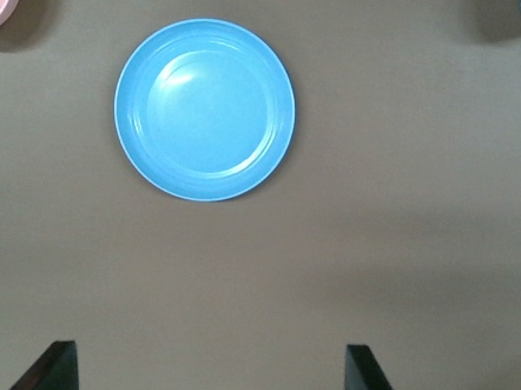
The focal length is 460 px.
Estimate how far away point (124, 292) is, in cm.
56.6
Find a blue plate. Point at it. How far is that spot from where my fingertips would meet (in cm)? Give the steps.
Where the fingertips would meet: at (215, 355), depth ≈ 16.4 cm
Blue plate: at (205, 108), depth ≈ 52.0 cm
Forward = object depth − fingertip depth = 52.0 − 16.4 = 35.6 cm
Right of the fingertips ≈ -3.5 cm
Down from the fingertips ≈ -15.1 cm
Straight-line distance = √(forward² + right² + down²) = √(35.6² + (-3.5)² + (-15.1)²) = 38.8 cm
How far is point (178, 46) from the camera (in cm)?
50.4
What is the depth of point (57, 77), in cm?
52.3
